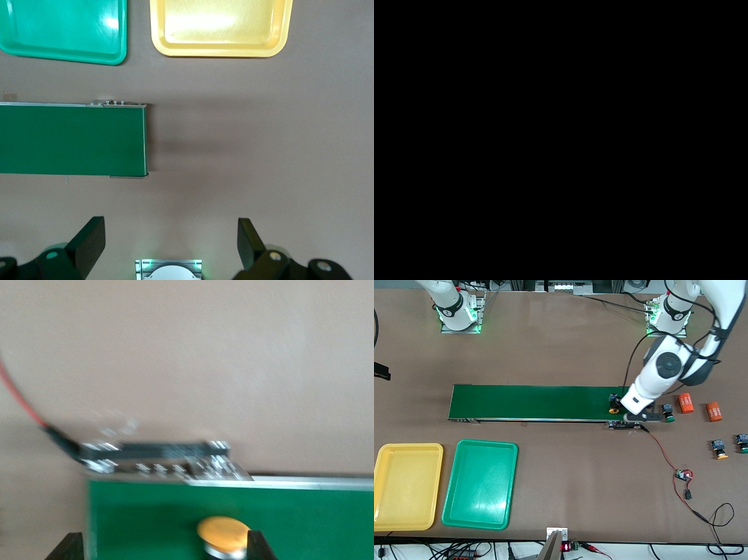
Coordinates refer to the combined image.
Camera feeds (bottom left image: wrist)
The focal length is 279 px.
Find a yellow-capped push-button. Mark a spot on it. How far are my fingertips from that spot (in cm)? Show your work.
Where the fingertips would meet: pixel (166, 537), depth ≈ 16.4 cm
Yellow-capped push-button: pixel (222, 545), depth ≈ 21.5 cm
Ahead = object depth − fingertip depth = 21.5 − 16.4 = 5.1 cm
Right of the fingertips ≈ 4.0 cm
Down from the fingertips ≈ 2.5 cm
Total distance = √(ahead² + right² + down²) = √(5.1² + 4.0² + 2.5²) = 6.9 cm
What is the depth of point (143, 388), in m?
0.275
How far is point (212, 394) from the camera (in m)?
0.282
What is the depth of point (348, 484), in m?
0.234
